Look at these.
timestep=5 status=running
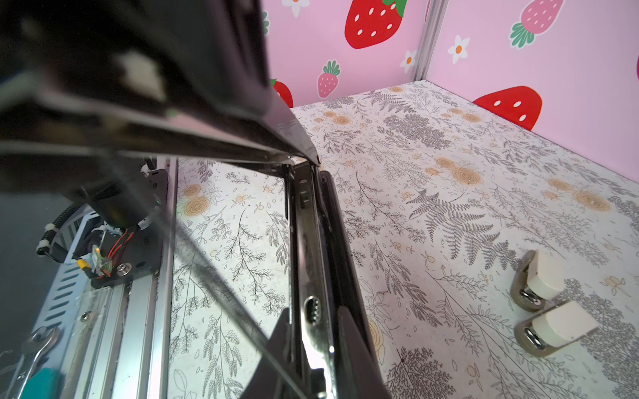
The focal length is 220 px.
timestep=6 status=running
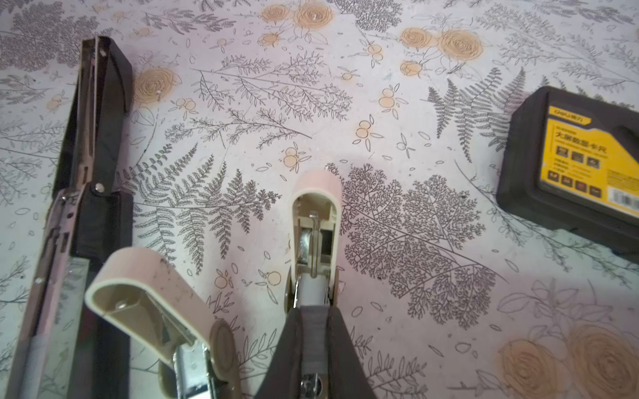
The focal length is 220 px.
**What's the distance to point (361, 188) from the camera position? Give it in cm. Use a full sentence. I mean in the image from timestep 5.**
Point (361, 188) has a depth from the camera of 37.3 centimeters.

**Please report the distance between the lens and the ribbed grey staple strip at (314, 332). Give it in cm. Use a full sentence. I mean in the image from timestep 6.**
Along the camera's viewing axis, the ribbed grey staple strip at (314, 332) is 8.4 centimeters out.

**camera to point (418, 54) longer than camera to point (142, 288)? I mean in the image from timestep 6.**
yep

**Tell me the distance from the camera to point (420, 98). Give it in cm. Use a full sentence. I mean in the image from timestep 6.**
The picture puts point (420, 98) at a depth of 19.0 centimeters.

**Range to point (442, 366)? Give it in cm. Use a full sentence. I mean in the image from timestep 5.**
Point (442, 366) appears at a camera distance of 20.8 centimeters.

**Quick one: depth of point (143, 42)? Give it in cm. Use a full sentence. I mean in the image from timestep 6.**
From where the picture was taken, point (143, 42) is about 23.1 centimeters away.

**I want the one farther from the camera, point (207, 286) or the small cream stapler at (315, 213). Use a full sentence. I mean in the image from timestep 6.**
Between point (207, 286) and the small cream stapler at (315, 213), the one lying at greater depth is point (207, 286).

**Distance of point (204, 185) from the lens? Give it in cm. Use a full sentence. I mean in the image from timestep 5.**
The range from the camera to point (204, 185) is 38.7 centimeters.

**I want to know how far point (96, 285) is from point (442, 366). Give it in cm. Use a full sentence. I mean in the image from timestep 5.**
The vector from point (96, 285) to point (442, 366) has a length of 38.1 centimeters.

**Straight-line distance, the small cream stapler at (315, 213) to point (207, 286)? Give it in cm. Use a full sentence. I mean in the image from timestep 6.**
Measured point to point, the small cream stapler at (315, 213) and point (207, 286) are 9.6 centimeters apart.

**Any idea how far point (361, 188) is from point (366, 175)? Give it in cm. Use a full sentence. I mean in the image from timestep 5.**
The vector from point (361, 188) to point (366, 175) has a length of 3.5 centimeters.

